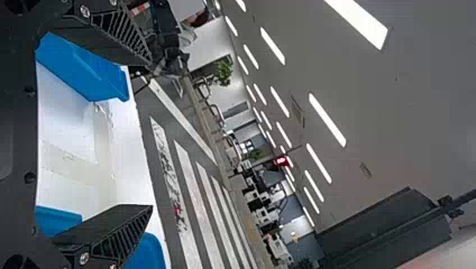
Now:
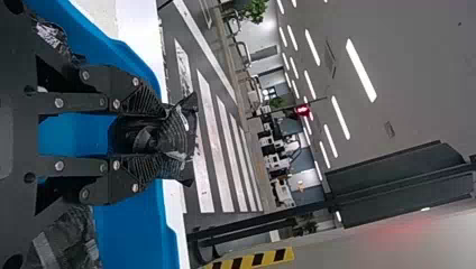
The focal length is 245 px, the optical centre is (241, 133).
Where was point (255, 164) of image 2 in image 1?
[244, 223]
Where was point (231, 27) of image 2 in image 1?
[202, 92]
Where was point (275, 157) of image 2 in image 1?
[263, 211]
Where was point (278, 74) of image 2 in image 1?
[253, 127]
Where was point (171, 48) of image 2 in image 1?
[147, 126]
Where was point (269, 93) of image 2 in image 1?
[247, 146]
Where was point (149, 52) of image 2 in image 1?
[140, 186]
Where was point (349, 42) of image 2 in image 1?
[311, 95]
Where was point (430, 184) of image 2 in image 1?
[412, 233]
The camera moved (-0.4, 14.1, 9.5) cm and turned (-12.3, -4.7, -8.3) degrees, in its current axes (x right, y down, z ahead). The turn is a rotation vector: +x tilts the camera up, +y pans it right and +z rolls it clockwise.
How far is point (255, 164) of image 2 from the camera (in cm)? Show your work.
In image 1: (244, 223)
Lens distortion: small
Without the rotation = (244, 223) rotated by (12.3, 4.7, 8.3) degrees = (255, 168)
Parallax in y = 168 - 164 = 4 px, too small to triangulate
Estimated depth ~ 725.7 cm
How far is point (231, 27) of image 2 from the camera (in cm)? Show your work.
In image 1: (202, 92)
Lens distortion: small
Without the rotation = (202, 92) rotated by (12.3, 4.7, 8.3) degrees = (231, 32)
Parallax in y = 32 - 27 = 5 px, too small to triangulate
Estimated depth ~ 802.5 cm
